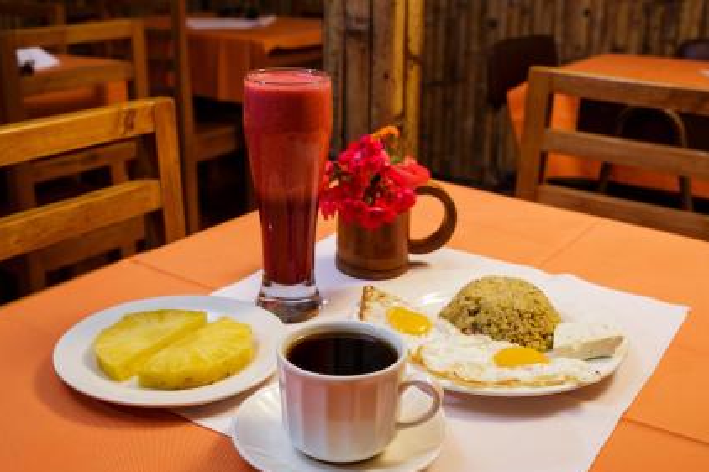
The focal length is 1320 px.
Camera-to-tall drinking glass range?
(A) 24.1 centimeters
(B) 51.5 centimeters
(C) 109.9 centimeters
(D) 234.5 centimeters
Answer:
(C) 109.9 centimeters
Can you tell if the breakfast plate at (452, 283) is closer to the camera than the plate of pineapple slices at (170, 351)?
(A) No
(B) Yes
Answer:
(A) No
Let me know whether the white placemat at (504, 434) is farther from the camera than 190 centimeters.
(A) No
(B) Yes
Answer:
(A) No
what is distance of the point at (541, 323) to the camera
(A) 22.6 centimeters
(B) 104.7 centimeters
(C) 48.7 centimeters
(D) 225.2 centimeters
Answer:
(B) 104.7 centimeters
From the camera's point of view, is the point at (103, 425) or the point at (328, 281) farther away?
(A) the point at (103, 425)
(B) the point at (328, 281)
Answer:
(B) the point at (328, 281)
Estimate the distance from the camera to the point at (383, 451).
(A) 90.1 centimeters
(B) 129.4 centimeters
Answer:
(A) 90.1 centimeters
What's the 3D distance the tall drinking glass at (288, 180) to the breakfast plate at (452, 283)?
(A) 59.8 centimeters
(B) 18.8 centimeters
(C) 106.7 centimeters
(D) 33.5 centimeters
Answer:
(B) 18.8 centimeters
